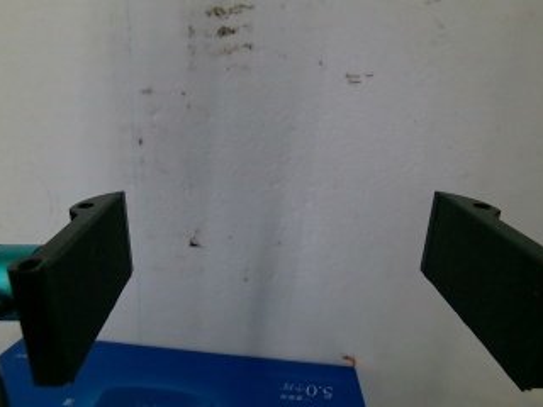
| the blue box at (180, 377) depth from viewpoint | 0.236 m |
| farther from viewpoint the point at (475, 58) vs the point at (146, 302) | the point at (146, 302) |
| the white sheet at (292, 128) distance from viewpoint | 0.227 m |
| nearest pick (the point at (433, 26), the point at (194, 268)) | the point at (433, 26) |
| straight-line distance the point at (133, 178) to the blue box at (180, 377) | 0.134 m |
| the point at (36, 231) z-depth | 0.245 m |
